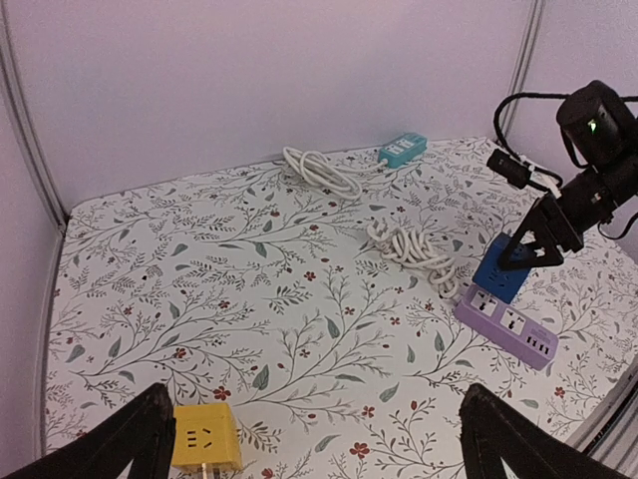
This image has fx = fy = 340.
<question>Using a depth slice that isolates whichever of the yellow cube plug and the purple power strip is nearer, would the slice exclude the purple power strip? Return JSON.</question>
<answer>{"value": "yes"}</answer>
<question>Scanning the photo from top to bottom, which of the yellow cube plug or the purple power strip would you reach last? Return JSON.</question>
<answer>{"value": "the yellow cube plug"}</answer>
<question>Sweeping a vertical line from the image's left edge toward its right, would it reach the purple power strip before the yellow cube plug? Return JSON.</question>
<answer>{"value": "no"}</answer>
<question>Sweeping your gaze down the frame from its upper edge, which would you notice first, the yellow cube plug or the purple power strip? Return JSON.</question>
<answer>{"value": "the purple power strip"}</answer>
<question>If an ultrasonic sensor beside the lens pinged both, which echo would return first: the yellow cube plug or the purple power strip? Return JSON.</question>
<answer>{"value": "the yellow cube plug"}</answer>
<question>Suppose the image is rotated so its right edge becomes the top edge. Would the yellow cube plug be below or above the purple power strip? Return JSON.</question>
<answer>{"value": "below"}</answer>
